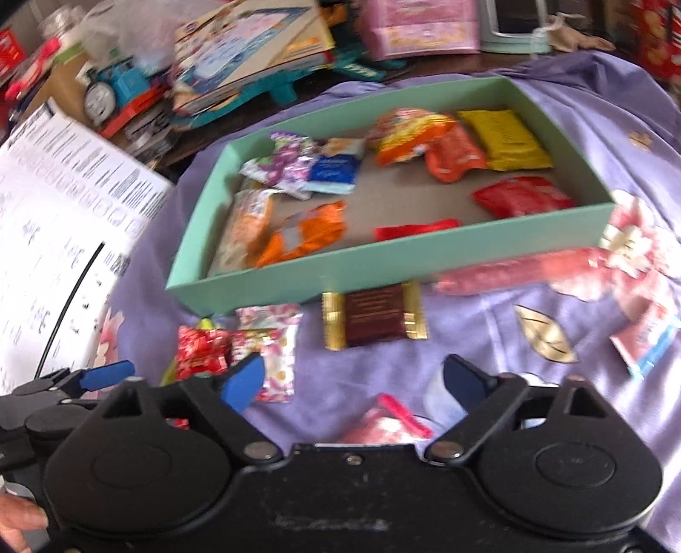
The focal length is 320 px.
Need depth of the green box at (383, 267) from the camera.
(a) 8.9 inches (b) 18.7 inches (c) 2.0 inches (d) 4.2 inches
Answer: a
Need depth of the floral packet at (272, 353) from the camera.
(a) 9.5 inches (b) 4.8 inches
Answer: a
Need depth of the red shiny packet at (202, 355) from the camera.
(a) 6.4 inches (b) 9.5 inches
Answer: b
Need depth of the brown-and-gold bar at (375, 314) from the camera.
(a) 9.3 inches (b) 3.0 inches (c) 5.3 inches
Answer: a
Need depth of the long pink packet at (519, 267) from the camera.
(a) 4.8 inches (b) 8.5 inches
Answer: b
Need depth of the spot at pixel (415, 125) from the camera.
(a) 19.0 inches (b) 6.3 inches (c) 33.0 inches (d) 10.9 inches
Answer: d
